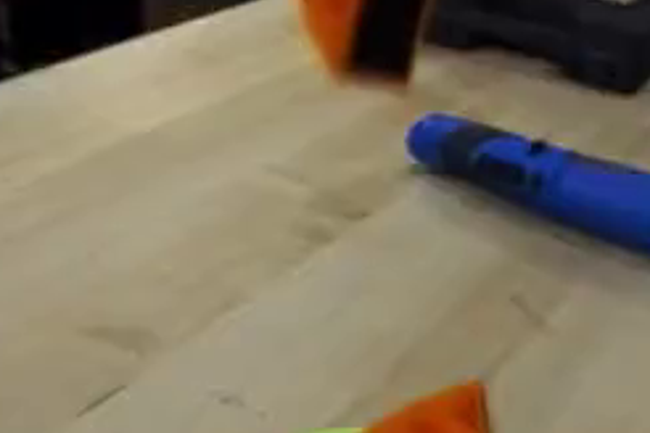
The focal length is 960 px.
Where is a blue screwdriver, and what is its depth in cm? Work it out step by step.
Pixel: (561, 180)
Edges: (553, 222), (575, 155)
Apparent span = √((575 - 553)² + (222 - 155)²) = 71 px
Physical span ≈ 4.3 cm
Depth = focal length × physical span / apparent span = 960 × 4.3 / 71 = 58.1 cm
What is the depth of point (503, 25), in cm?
83.6
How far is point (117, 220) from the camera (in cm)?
55.3
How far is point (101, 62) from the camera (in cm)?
74.6
